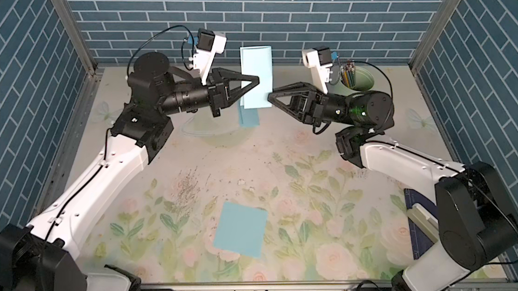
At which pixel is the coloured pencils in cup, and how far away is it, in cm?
(346, 71), 98.1 cm
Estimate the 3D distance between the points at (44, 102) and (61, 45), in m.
0.204
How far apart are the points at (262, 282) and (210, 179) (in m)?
0.290
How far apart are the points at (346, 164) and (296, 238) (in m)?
0.266
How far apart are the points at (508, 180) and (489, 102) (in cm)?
20.4
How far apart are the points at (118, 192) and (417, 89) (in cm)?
106.2
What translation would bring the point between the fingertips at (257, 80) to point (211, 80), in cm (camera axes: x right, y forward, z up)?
-8.1, -5.8, -0.3
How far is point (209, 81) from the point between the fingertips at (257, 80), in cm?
10.5
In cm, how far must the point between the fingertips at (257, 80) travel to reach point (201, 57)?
12.0
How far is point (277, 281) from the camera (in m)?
0.794
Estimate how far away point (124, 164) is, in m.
0.506
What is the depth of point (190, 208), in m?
0.897
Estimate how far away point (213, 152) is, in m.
1.006
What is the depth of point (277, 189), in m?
0.934
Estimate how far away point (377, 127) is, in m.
0.603
